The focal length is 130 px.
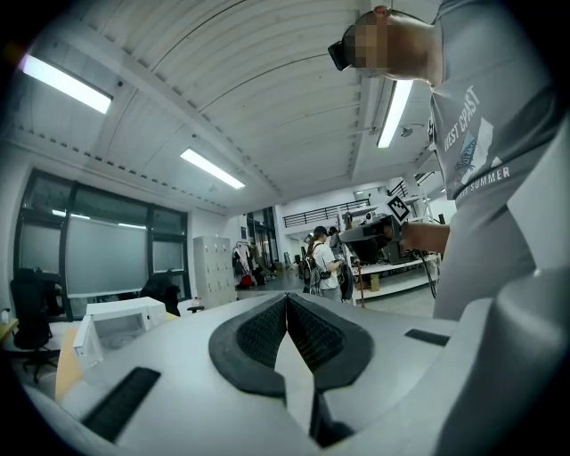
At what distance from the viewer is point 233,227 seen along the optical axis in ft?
15.132

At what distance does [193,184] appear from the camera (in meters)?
2.608

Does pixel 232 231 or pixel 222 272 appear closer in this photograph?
pixel 222 272

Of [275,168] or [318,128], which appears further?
[275,168]

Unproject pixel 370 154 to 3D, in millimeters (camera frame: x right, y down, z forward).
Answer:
(1832, -1588, 2411)

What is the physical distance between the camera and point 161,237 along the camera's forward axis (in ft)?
8.014

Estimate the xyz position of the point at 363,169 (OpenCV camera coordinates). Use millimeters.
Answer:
(1994, -1495, 3016)

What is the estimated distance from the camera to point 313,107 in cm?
138.1

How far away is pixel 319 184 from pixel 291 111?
2.188m

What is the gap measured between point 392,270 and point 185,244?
5313mm

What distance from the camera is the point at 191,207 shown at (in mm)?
3094

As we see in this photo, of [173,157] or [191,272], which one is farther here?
[191,272]

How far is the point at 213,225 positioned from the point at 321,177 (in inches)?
133.02

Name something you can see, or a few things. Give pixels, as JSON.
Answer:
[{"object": "microwave", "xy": [120, 320]}]

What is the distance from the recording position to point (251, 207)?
4.032 metres

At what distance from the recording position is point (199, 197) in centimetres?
321.4

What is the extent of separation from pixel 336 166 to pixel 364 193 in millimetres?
6211

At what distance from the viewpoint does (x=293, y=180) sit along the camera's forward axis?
10.671ft
